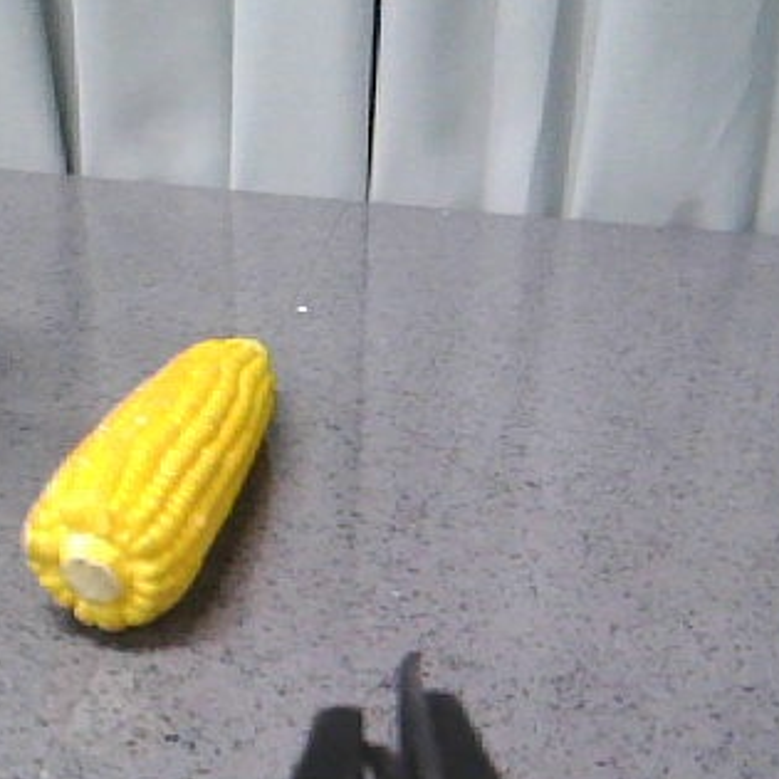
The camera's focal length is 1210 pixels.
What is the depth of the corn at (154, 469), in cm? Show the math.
Physical size: about 4.9 cm
Endpoints: (96, 426), (223, 521)
Size in the image = sqrt((223 - 96)^2 + (521 - 426)^2) = 159 px
Depth = focal length * physical size / size in the image = 1210 * 4.9 / 159 = 37.3 cm
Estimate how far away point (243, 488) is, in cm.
44.6
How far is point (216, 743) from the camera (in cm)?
32.4
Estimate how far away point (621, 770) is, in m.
0.322
